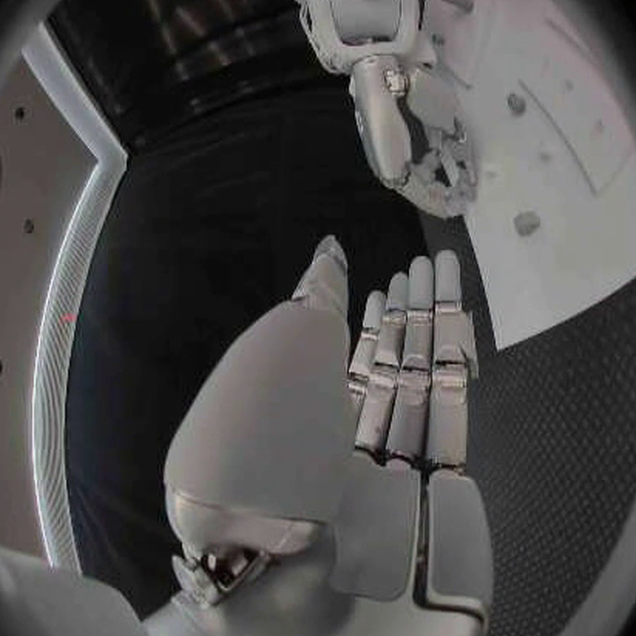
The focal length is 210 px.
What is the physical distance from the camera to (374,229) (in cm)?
72.8

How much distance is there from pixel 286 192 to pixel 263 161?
233 mm

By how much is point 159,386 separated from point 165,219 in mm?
668

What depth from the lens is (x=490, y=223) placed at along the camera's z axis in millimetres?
196

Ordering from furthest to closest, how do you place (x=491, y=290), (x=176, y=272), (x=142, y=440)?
(x=176, y=272)
(x=142, y=440)
(x=491, y=290)

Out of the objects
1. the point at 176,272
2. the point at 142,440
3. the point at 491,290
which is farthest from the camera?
the point at 176,272

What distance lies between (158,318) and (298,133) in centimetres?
96.5

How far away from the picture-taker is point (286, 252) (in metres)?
0.73

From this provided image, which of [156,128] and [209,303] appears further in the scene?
[156,128]

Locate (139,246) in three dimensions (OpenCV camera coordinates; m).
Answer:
(-0.908, -0.304, 0.817)

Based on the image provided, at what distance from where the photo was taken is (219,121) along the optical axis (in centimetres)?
104.5

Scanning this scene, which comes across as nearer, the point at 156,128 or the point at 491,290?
the point at 491,290

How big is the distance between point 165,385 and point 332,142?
110.2cm

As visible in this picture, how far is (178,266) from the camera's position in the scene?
75.8 centimetres

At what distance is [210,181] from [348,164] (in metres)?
0.67

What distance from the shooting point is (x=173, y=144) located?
3.431 ft

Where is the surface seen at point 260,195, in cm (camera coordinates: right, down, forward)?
(-24.3, -42.1, 81.8)

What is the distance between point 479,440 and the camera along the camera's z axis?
0.772ft

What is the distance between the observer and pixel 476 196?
210 millimetres

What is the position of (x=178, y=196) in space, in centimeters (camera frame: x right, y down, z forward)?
(-72.4, -51.6, 88.4)

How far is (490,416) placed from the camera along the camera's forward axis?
0.22 meters

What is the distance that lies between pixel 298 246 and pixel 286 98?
975 mm
